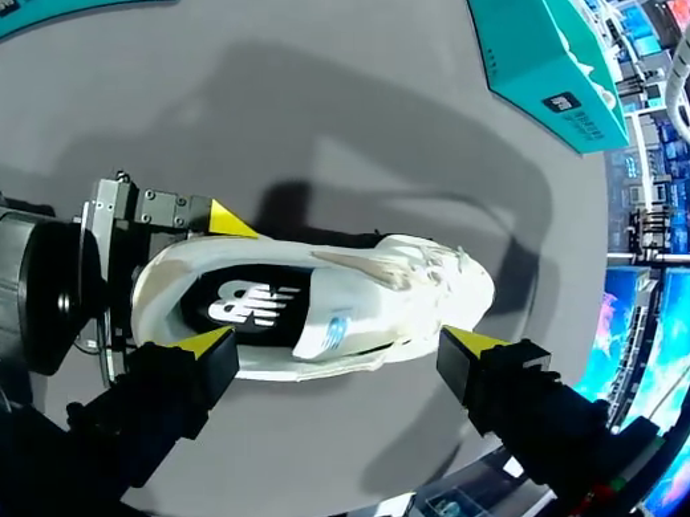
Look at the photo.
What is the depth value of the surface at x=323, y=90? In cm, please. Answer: The camera is 22.4 cm from the surface at x=323, y=90.
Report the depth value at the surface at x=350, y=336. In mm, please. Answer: It's 149 mm away.
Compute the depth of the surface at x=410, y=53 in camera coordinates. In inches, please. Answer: Roughly 10.0 in.
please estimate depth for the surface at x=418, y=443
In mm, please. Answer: Around 305 mm.
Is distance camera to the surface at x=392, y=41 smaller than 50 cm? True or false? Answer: true
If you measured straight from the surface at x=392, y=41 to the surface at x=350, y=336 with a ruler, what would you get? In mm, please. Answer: Looks like 305 mm.
